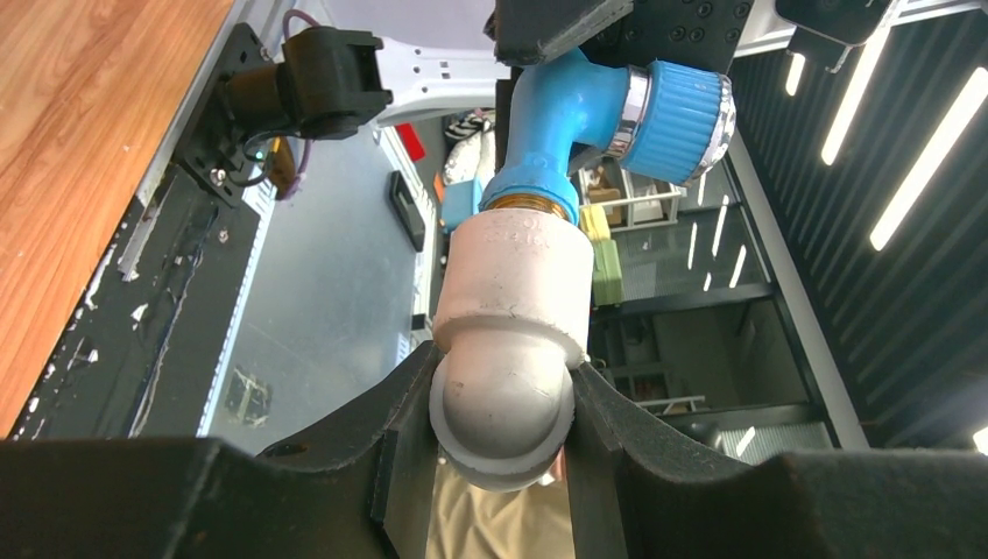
Prompt: Is the white fitting at pixel <513, 315> small enough across to fit a 1 cm opening? Format: JSON
Response: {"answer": false}

Prompt: Say the depth of the white fitting at pixel <513, 315>. Measure in cm. Format: JSON
Response: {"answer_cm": 10.6}

Prompt: How long does the white fitting at pixel <513, 315> measure from end to end? Measure in cm. Format: JSON
Response: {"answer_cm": 6.4}

